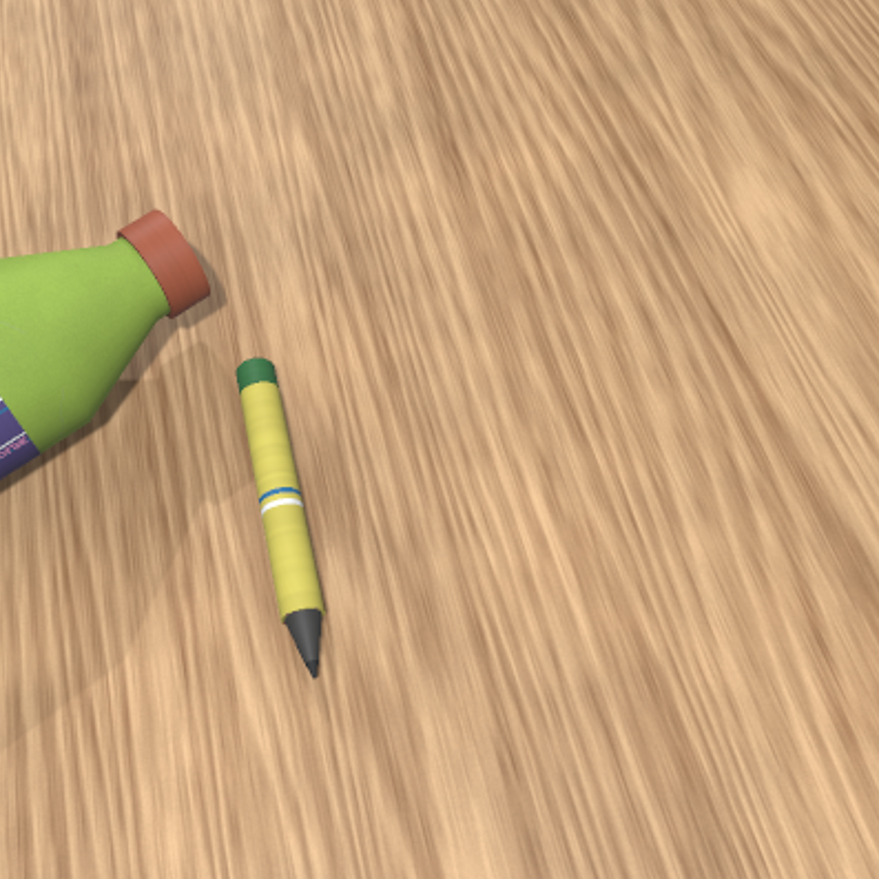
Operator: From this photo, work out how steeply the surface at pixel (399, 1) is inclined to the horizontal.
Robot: 0 degrees
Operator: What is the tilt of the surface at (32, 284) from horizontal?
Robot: 24 degrees
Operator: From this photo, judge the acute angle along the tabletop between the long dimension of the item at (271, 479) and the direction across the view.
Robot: 76 degrees
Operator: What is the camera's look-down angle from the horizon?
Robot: 61 degrees
